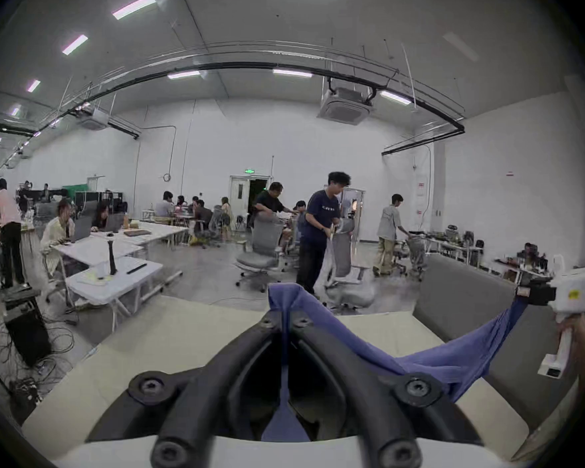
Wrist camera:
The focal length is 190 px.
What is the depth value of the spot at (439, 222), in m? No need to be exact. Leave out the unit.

6.19

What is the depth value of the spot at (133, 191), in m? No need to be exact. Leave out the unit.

6.03

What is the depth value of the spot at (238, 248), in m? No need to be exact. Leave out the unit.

4.72

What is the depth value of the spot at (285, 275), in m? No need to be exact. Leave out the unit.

3.28

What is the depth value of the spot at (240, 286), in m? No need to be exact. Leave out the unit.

2.59

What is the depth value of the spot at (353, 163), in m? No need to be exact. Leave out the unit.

6.83

